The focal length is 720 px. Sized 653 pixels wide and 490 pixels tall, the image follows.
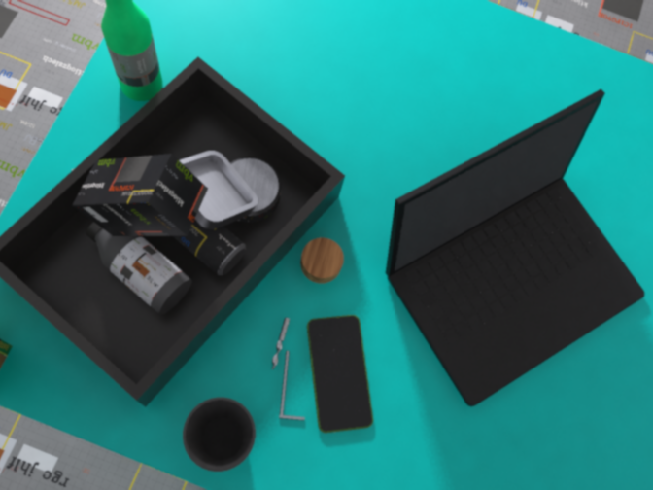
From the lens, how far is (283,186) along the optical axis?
1009 mm

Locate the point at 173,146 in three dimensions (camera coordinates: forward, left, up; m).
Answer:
(1.012, 0.214, 0.138)

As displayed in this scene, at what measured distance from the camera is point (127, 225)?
0.859 meters

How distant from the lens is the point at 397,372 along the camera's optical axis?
94.5cm

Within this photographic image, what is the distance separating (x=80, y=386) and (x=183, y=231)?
0.819 feet

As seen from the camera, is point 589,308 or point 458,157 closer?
point 589,308

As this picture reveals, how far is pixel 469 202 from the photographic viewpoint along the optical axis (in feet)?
3.022

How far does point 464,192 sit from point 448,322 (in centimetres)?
18.2

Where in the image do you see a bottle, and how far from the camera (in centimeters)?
(141, 268), 89.3 centimeters

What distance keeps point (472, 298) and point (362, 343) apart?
16.3cm

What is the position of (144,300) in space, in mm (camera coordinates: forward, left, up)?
(940, 237, -73)

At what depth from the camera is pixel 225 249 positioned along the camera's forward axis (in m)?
0.917

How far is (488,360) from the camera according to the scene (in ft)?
3.117

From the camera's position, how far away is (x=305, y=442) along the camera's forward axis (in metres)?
0.906

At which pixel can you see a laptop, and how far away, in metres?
(506, 258), 0.997 metres

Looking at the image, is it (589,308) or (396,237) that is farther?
(589,308)

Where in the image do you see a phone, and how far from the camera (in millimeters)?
[339, 373], 929 millimeters

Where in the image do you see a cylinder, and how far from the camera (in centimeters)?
(322, 261), 95.5 centimeters

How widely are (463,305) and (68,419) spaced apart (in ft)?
1.721

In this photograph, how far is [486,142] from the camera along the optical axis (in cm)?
106.5

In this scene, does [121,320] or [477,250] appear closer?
[121,320]
